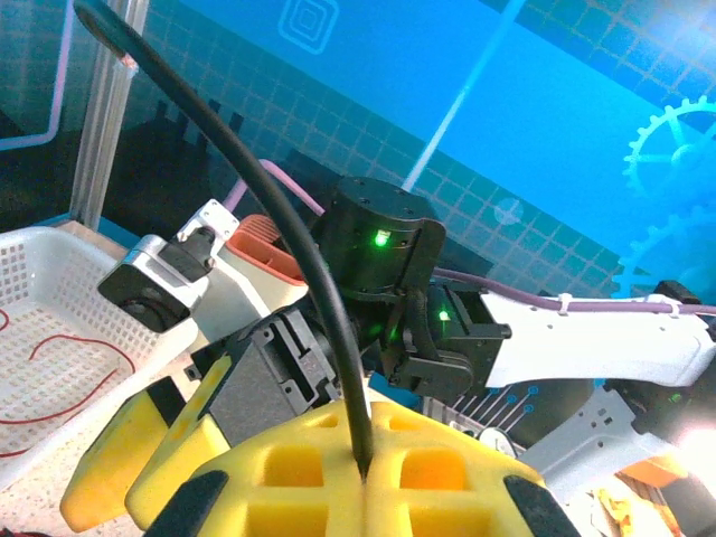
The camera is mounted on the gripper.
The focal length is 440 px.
If I'm looking through this camera, how far away is the blue panel at (369, 67)? Reply in plain English.
It's 62.5 centimetres away.
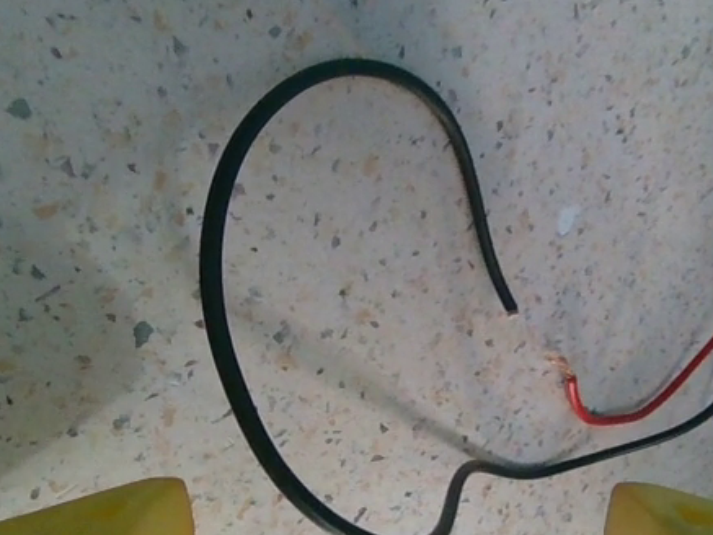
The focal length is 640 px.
If I'm looking through this camera, how far away is the spot at pixel (653, 263)? Reply in plain English.
It's 20.8 centimetres away.
